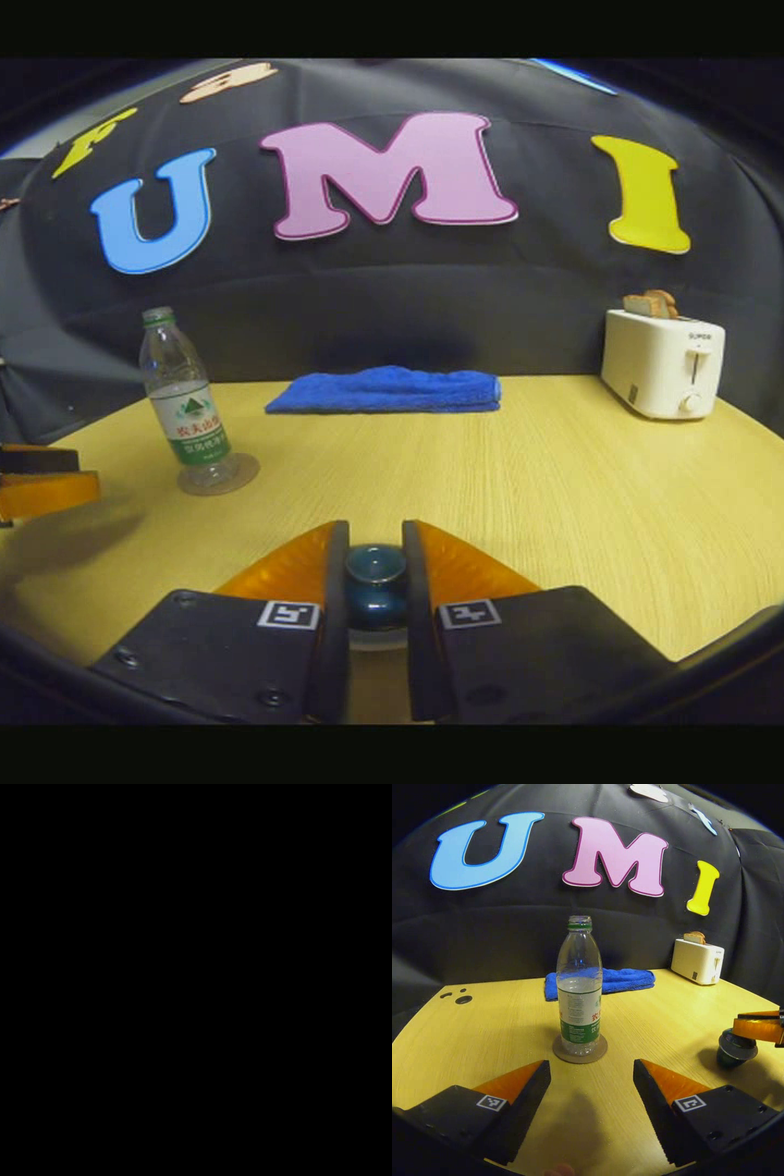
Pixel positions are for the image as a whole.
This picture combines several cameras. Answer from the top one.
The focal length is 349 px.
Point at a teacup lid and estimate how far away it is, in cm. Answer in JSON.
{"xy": [375, 566], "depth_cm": 10.9}
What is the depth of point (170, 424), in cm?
31.8
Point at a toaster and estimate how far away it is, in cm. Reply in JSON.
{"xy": [663, 363], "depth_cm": 35.6}
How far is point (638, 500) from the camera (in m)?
0.261
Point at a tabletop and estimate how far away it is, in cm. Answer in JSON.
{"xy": [545, 479], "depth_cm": 32.9}
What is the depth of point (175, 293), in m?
0.612
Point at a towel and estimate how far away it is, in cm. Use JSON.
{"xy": [387, 390], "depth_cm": 59.4}
